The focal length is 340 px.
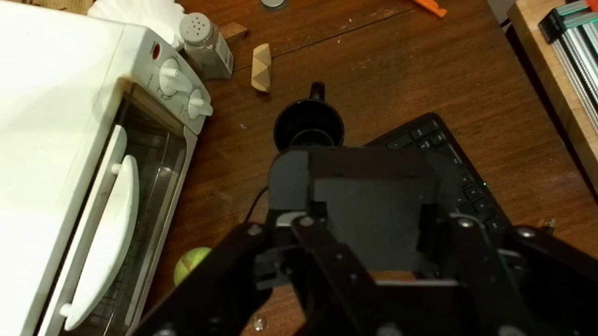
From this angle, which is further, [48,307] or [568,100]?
[568,100]

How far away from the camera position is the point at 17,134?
29.9cm

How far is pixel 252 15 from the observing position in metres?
0.54

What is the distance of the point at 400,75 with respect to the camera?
1.647ft

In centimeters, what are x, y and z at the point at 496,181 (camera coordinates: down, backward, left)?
(1.7, -46.1, -26.2)

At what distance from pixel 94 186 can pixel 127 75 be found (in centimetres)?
10.3

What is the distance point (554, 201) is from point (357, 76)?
0.31 meters

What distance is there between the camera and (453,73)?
497 millimetres

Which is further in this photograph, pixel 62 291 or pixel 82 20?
pixel 82 20

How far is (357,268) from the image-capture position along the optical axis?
0.305 feet

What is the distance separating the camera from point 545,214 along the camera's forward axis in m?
0.45

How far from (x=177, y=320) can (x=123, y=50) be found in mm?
303

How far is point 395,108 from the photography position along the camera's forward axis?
0.49 m

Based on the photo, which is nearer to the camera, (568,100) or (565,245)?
(565,245)

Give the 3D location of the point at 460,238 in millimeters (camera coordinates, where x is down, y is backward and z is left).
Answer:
(22, -110, -51)

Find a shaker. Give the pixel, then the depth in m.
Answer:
(207,49), 0.436 m

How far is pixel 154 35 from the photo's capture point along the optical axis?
0.33 metres

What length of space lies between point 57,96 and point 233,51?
0.28 meters
